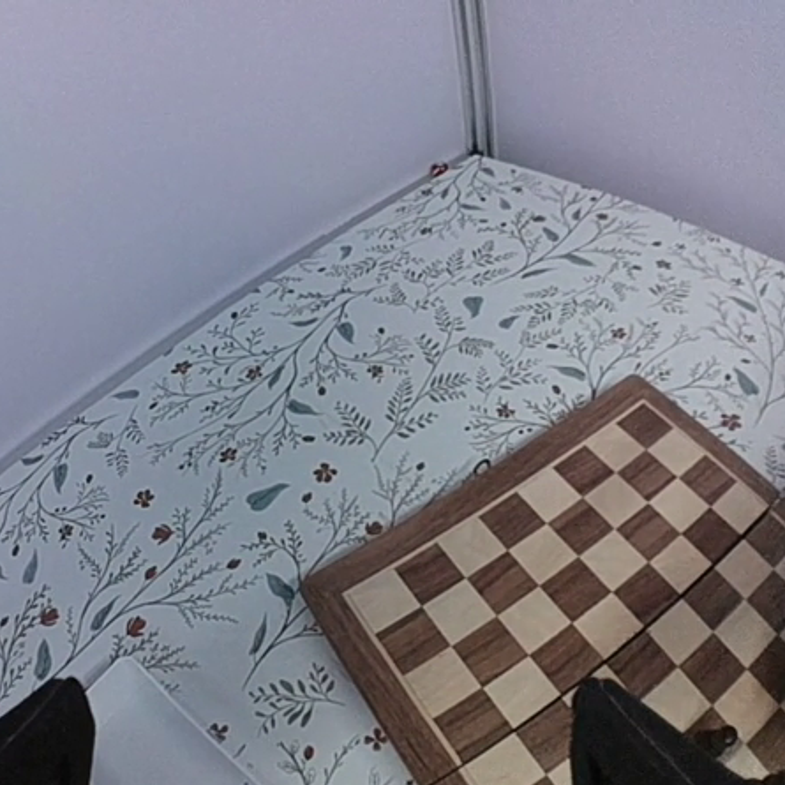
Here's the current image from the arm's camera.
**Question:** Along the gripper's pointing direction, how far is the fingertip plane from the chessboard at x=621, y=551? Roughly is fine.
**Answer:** About 19 cm.

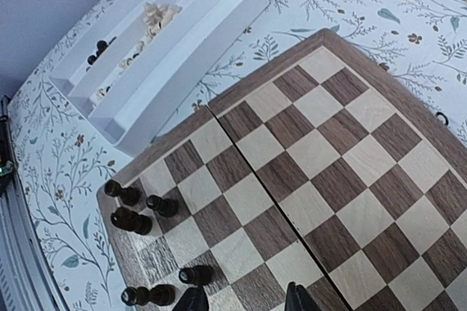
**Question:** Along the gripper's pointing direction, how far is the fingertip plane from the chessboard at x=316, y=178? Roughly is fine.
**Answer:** About 11 cm.

